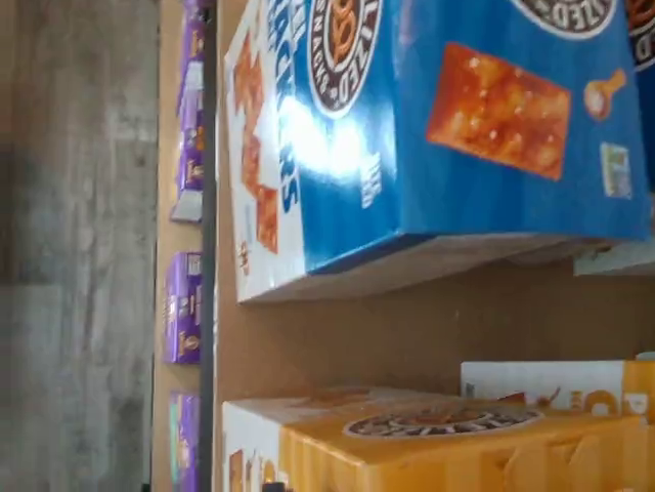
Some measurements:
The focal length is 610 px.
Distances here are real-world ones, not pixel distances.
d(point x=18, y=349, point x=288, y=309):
76 cm.
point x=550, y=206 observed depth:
14 cm.
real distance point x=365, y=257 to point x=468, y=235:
4 cm.
